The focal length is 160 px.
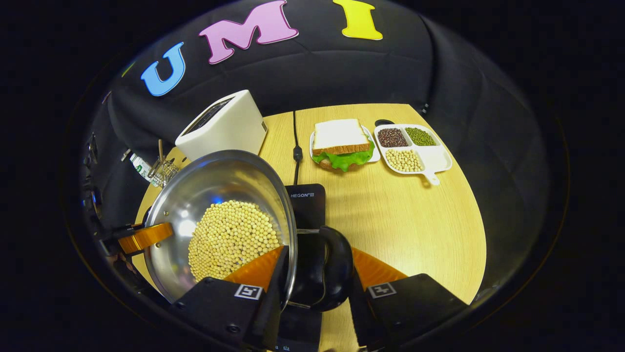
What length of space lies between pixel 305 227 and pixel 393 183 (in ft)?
0.57

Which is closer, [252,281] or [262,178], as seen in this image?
[252,281]

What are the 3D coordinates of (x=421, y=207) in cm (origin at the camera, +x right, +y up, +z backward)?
(18.0, -5.2, -21.4)

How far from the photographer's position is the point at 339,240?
0.391 feet

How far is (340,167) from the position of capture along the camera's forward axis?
0.863 ft

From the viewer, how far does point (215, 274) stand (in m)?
0.14

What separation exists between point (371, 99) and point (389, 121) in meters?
0.28

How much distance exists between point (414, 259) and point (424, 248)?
2.6 cm

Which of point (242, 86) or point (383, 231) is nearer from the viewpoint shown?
point (383, 231)

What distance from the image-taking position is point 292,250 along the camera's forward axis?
108mm

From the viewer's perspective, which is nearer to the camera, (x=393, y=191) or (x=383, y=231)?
(x=383, y=231)

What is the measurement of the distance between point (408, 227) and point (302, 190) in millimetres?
179

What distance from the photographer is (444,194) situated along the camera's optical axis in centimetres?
21.4

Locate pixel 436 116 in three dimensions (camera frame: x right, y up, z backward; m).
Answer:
(0.614, 0.355, -0.537)

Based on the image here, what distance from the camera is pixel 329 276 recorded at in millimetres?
88

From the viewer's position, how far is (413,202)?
22.3cm

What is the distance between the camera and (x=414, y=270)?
0.513 ft
